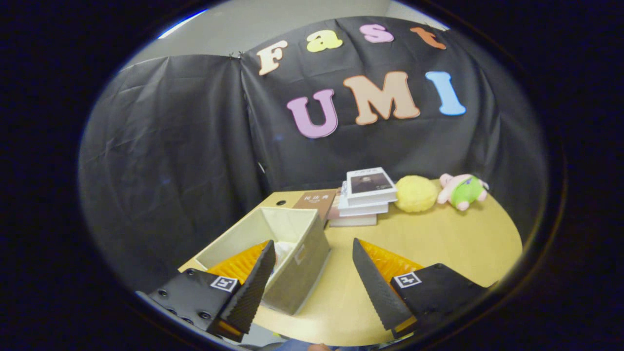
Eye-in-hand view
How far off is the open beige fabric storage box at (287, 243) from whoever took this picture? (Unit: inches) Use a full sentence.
The image puts the open beige fabric storage box at (287, 243) at a depth of 18.6 inches.
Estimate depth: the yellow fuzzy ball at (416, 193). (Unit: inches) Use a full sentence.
Judging by eye, the yellow fuzzy ball at (416, 193) is 18.6 inches from the camera.
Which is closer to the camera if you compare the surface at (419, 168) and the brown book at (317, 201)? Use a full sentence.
Depth-wise, of the surface at (419, 168) and the brown book at (317, 201), the nearer is the brown book at (317, 201).
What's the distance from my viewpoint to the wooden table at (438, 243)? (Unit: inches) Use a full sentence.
The estimated depth of the wooden table at (438, 243) from the camera is 12.9 inches.
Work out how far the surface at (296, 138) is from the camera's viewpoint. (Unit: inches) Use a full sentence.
From the viewpoint of this photo, the surface at (296, 138) is 42.5 inches away.
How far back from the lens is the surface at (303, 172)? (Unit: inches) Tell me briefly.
The surface at (303, 172) sits 45.1 inches from the camera.
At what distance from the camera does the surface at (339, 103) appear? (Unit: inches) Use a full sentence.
The camera's distance to the surface at (339, 103) comes out to 34.7 inches.
